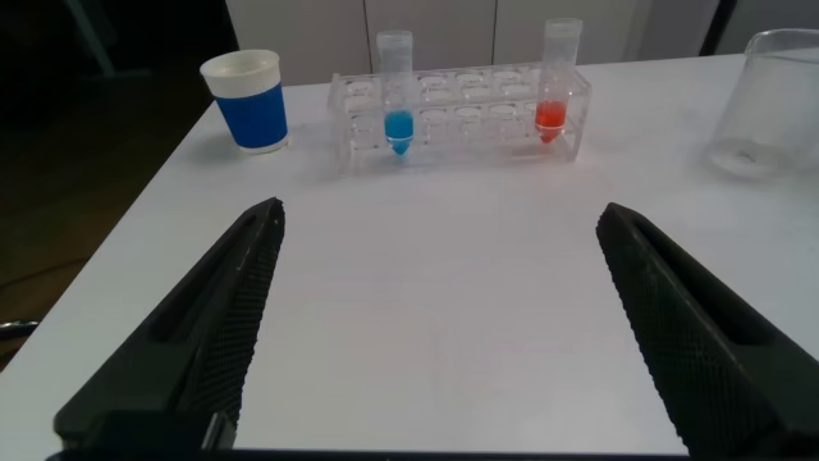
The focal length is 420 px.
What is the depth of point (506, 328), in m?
0.265
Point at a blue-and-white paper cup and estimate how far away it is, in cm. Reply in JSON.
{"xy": [243, 76], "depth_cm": 39.3}
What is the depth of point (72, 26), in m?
2.924
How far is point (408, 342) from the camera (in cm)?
26.2
